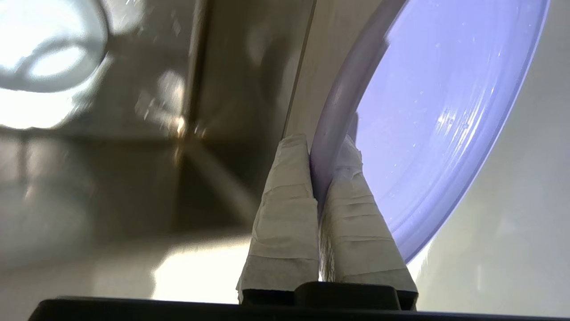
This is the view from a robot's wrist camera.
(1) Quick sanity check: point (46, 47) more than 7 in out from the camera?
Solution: Yep.
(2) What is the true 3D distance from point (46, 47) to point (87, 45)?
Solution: 3.7 cm.
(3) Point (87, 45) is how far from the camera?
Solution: 31.7 cm.
